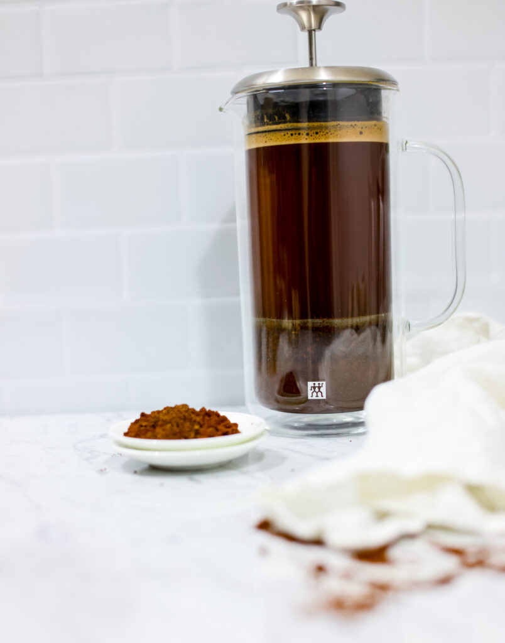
What depth would a depth sensor at the camera report for the french press handle seen at (455, 238)?
[1] 127.6 cm
[2] 48.0 cm
[3] 78.2 cm
[4] 208.0 cm
3
Estimate, in the real 3D scene, the distance from the small ceramic plate seen at (241, 420) to the coffee grounds pile seen at (181, 424).
[1] 5.6 cm
[2] 3.0 cm
[3] 1.6 cm
1
Give the depth of the small ceramic plate seen at (241, 420) relative to the camera.
[1] 50.6 cm
[2] 71.7 cm
2
what depth is the coffee grounds pile seen at (181, 424) at
[1] 67.4 cm
[2] 44.8 cm
1
Depth-wise, which is further back, the spot at pixel (347, 297) or the spot at pixel (502, 540)?
[1] the spot at pixel (502, 540)
[2] the spot at pixel (347, 297)
2
